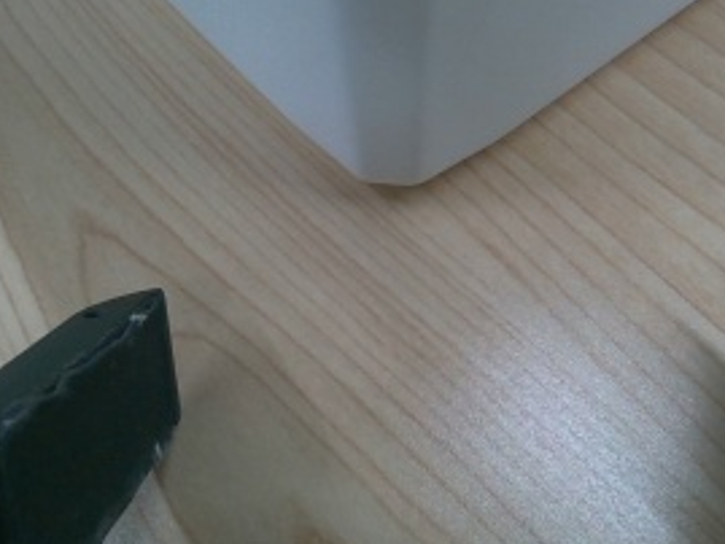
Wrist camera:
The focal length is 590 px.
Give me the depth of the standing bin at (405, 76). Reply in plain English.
3.4 inches or so.

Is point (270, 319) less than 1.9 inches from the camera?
no

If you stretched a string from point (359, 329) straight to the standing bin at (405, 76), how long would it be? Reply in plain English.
Straight line: 1.7 inches.

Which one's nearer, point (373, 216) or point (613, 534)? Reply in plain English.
The closer one is point (613, 534).

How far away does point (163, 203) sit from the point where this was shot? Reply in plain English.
Somewhere near 4.7 inches.

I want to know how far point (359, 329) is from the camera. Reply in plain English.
4.1 inches.

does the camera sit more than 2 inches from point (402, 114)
yes

